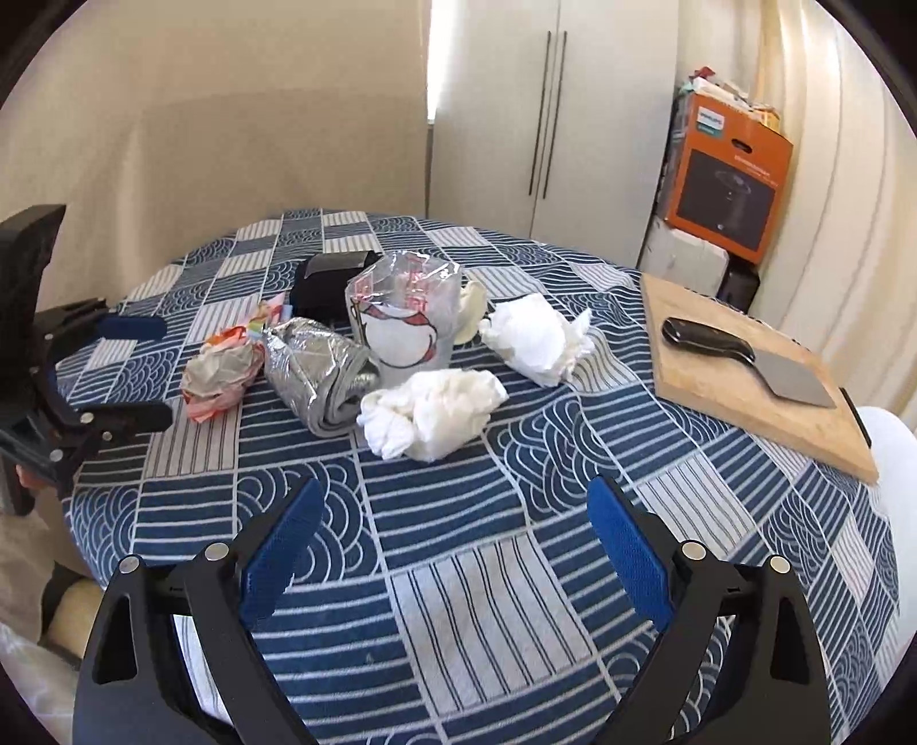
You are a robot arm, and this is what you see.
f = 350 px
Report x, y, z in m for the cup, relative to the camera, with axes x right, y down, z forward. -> (-0.022, -0.032, 0.185)
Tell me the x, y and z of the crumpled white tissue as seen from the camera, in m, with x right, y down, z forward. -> (-0.009, 0.015, 0.172)
